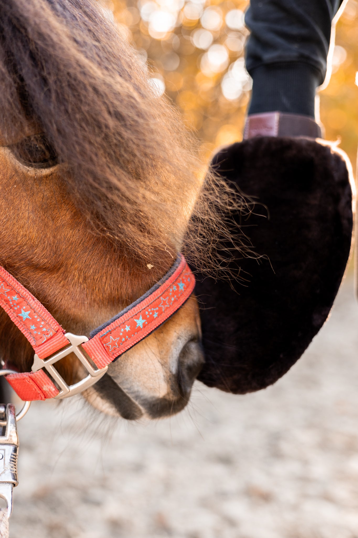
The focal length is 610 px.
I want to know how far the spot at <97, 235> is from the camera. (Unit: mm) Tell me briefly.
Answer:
Around 484 millimetres.
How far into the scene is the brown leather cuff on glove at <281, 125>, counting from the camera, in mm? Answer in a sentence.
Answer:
I'd say 580 millimetres.
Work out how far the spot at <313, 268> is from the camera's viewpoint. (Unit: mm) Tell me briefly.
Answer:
540 millimetres.
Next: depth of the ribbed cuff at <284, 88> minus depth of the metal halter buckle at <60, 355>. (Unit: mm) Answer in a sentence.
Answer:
It's 88 millimetres deeper.
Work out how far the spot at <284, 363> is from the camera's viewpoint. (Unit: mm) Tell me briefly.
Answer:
Roughly 555 millimetres.
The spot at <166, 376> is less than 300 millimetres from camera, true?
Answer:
no
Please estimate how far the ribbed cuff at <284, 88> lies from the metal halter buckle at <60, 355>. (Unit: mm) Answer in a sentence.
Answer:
That's roughly 321 millimetres.
